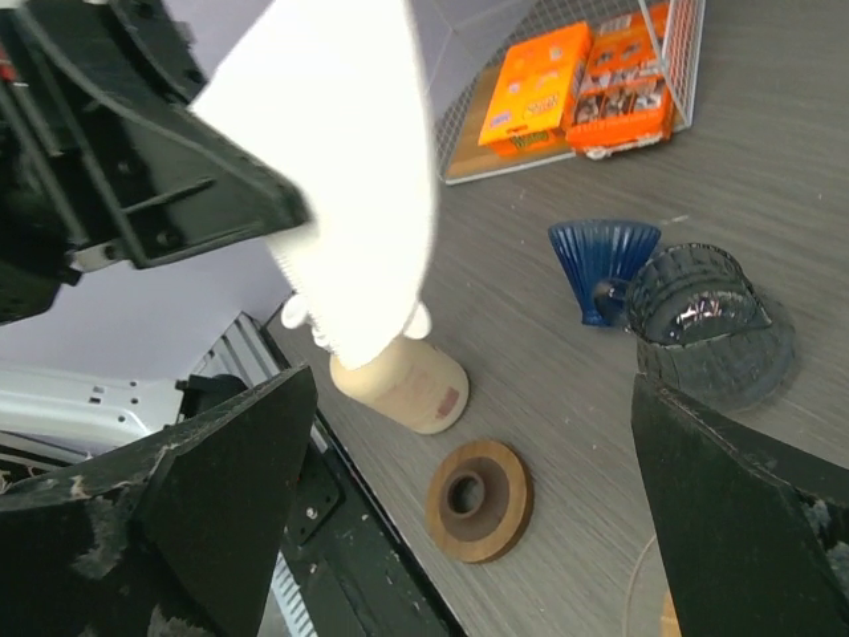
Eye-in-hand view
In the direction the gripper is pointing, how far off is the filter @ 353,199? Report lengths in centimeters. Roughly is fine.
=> 7 centimeters
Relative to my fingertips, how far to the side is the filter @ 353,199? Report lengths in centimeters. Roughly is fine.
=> 4 centimeters left
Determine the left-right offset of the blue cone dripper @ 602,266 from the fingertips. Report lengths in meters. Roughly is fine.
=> 0.10 meters right
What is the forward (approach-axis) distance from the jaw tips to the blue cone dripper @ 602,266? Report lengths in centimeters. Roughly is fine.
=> 24 centimeters
